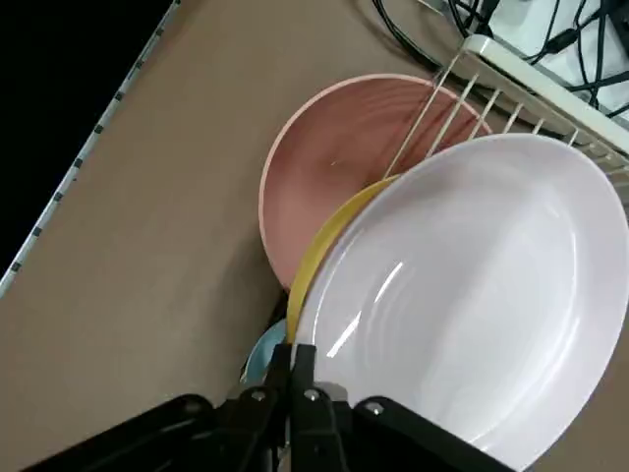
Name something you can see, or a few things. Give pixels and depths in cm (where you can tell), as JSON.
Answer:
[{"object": "yellow plate", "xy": [328, 231]}, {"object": "pink plate", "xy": [339, 147], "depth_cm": 35.1}]

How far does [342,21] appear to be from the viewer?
419mm

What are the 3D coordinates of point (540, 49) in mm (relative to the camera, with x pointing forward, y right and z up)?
(441, 261, 224)

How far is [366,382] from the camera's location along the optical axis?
17.0cm

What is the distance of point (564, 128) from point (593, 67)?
0.276 m

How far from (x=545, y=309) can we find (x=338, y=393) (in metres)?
0.118

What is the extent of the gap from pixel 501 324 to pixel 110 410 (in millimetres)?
381

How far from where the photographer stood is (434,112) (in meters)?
0.301

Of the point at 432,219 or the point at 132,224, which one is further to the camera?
the point at 132,224

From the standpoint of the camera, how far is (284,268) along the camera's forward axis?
0.304 meters

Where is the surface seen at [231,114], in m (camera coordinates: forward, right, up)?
(0.404, -0.090, 0.135)

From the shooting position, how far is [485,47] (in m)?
0.233

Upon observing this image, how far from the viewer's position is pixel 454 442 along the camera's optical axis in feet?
0.290

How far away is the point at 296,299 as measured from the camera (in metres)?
0.165

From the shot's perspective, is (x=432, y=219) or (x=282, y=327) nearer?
(x=432, y=219)

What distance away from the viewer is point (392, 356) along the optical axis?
173 millimetres

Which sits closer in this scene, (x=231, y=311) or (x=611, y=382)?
(x=231, y=311)

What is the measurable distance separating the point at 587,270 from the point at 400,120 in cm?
18.8
